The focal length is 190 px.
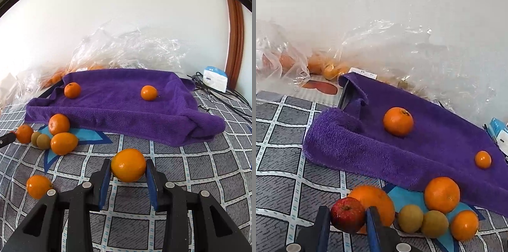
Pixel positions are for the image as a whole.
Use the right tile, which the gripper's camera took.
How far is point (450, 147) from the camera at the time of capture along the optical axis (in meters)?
0.326

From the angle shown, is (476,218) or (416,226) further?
(476,218)

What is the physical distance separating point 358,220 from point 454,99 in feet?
1.492

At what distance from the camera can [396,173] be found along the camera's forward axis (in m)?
0.188

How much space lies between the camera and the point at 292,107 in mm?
230

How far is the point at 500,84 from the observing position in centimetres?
57.6

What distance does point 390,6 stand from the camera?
411mm

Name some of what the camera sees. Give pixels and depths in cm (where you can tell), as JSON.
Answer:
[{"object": "big orange", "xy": [375, 202]}, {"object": "red apple", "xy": [347, 215], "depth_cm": 10.7}]

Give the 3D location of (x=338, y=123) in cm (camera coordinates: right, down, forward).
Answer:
(-4.1, -0.2, 17.8)

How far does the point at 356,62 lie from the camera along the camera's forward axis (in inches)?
15.78

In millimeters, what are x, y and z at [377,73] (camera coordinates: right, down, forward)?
(-7, -115, 411)

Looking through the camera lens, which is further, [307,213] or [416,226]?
[416,226]

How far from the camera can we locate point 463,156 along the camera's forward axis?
12.66 inches

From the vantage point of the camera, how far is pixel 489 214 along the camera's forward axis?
22.5 centimetres

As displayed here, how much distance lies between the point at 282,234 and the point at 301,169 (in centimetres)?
6.3

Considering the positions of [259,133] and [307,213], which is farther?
[259,133]

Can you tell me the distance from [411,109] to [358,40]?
7.62 inches

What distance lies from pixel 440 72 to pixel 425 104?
145 millimetres
